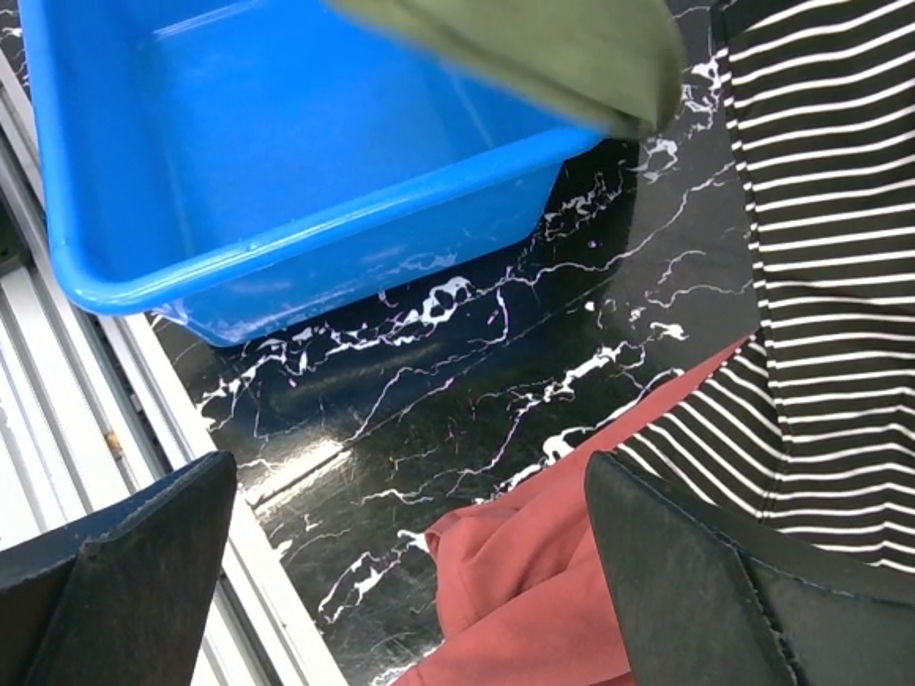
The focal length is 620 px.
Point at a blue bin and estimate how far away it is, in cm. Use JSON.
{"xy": [261, 164], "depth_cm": 48.2}
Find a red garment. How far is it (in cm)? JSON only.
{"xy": [527, 678], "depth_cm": 28.1}
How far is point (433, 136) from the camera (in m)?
0.474
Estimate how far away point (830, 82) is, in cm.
23.1
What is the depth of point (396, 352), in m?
0.415
